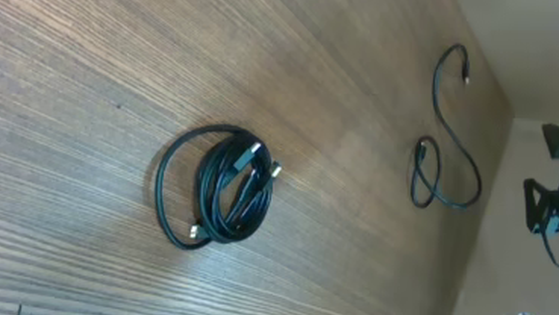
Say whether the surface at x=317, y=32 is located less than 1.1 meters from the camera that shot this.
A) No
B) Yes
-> B)
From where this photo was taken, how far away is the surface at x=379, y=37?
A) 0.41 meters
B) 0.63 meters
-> B)
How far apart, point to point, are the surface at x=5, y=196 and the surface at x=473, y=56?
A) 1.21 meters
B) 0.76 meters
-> B)
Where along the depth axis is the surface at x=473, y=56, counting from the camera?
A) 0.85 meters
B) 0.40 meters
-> A)
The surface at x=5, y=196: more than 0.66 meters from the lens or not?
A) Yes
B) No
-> B)
